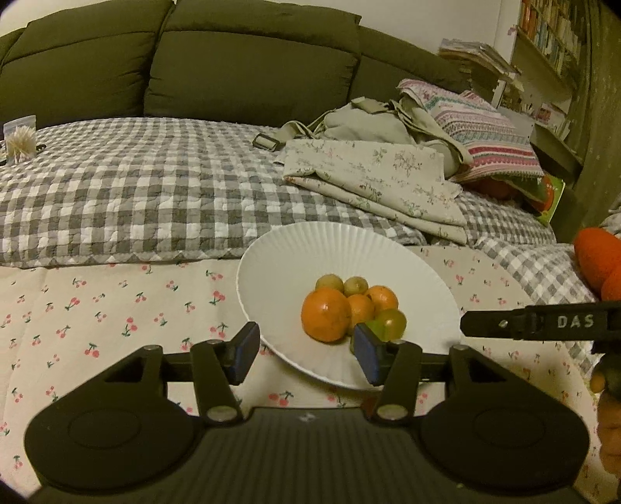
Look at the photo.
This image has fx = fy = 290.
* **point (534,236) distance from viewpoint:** 541 mm
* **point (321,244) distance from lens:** 321 mm
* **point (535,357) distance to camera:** 253 mm
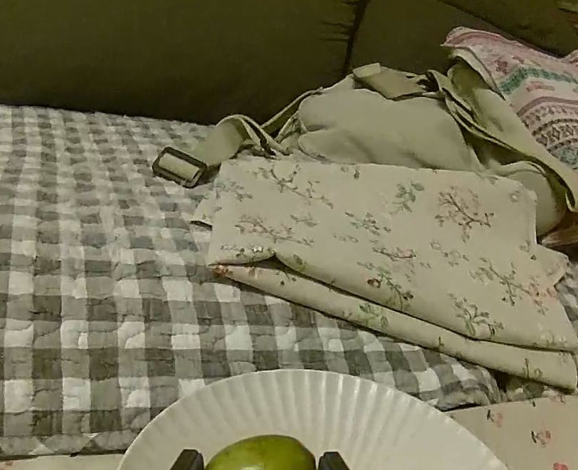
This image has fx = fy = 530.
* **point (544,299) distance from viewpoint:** 411 mm
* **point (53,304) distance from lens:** 268 mm
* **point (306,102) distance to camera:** 679 mm
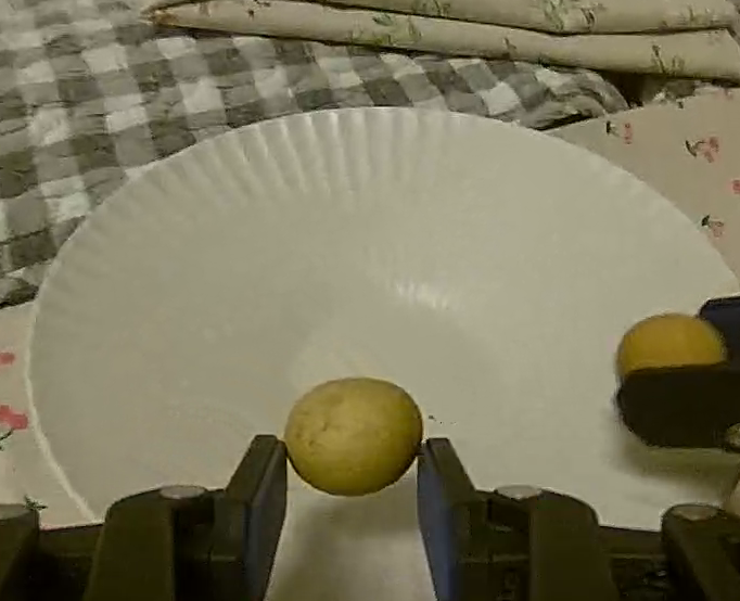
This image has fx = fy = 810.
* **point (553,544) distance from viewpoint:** 91 mm
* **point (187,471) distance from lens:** 204 mm
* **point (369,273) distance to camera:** 281 mm
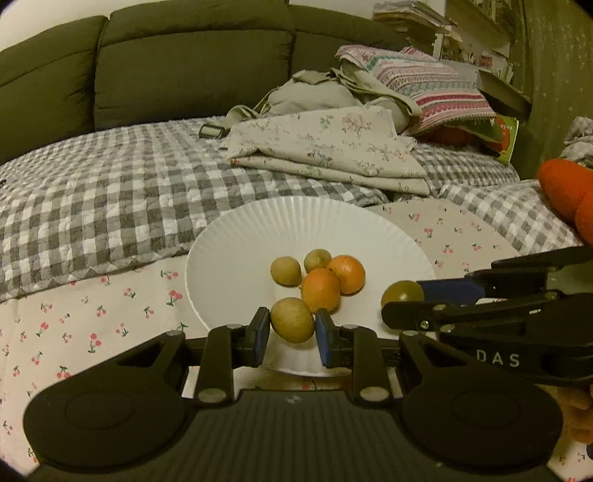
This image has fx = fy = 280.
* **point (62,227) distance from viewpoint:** 218 mm
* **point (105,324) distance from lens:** 193 mm
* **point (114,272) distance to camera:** 238 mm
